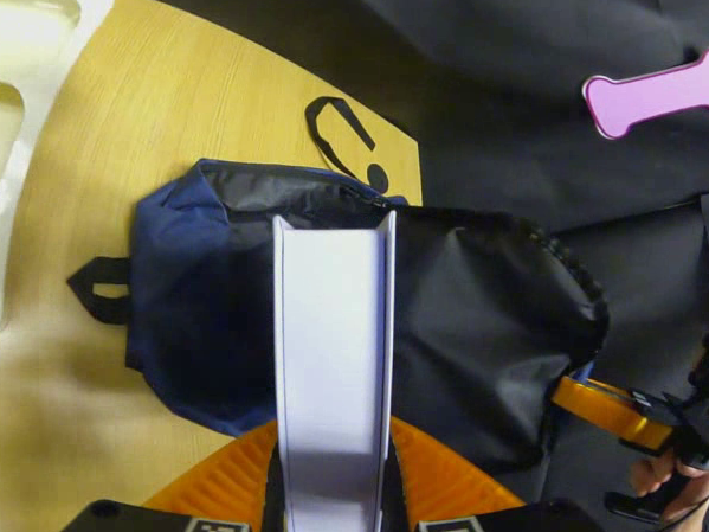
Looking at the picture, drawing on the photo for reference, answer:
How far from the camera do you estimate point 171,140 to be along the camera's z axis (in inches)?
13.71

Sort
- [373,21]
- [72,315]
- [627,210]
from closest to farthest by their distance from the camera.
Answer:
[72,315] → [373,21] → [627,210]

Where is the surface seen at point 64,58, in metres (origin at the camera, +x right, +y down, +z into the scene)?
(-0.142, -0.118, 0.118)

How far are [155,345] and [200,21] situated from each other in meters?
0.461

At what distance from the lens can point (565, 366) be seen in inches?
9.95

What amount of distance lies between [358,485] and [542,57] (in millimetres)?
550

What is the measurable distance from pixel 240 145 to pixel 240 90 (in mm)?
93

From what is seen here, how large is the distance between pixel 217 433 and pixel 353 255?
1.147 ft

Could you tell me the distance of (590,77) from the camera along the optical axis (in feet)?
1.306

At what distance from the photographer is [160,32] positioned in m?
0.336

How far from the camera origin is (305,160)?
0.498 metres

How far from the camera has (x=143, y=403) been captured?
285 millimetres

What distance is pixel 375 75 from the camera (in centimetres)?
50.8

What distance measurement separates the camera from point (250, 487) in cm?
8.7

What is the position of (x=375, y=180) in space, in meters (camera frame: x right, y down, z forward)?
(0.036, -0.159, 0.609)

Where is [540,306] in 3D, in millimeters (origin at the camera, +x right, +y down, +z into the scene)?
(138, 34, 256)

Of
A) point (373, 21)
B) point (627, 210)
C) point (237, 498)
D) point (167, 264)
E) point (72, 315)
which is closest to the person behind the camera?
point (237, 498)

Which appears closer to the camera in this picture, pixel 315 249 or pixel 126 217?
pixel 315 249

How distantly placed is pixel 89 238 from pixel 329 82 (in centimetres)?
45.7

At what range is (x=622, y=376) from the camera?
0.773m

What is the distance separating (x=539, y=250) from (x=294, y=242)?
20.9 centimetres

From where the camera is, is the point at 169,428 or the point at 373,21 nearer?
the point at 169,428

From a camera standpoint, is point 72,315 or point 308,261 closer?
point 308,261
